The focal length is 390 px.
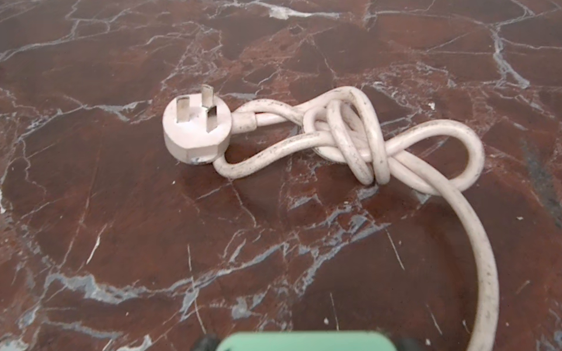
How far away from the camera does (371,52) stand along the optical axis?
0.968ft

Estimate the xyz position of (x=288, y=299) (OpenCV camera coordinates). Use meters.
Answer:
(0.003, 0.049, 0.176)

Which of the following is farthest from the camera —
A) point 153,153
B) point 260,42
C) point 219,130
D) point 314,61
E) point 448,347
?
point 260,42

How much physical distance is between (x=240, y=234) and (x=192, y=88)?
12.5 cm

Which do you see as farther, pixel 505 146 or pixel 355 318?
pixel 505 146

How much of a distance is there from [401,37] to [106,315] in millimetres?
268

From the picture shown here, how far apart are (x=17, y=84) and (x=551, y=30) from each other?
1.365ft

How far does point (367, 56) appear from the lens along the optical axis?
292mm

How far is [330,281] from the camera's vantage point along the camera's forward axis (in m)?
0.180

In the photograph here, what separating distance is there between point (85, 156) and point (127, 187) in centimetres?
4.0

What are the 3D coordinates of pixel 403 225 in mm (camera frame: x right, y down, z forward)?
(60, 22, 195)

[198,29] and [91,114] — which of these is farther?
[198,29]

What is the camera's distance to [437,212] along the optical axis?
0.198m

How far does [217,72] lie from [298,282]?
16.9cm

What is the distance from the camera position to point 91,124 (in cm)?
26.0

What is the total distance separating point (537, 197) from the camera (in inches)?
7.85

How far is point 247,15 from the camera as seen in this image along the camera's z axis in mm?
346

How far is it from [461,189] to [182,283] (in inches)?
5.42

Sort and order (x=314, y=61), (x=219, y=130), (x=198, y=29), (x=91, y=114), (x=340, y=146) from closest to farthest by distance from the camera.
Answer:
(x=340, y=146), (x=219, y=130), (x=91, y=114), (x=314, y=61), (x=198, y=29)

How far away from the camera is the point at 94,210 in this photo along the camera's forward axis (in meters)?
0.214

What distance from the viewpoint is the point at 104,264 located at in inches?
7.61

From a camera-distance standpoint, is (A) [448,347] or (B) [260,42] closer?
(A) [448,347]

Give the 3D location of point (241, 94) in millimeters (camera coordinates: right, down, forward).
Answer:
(-27, -53, 272)
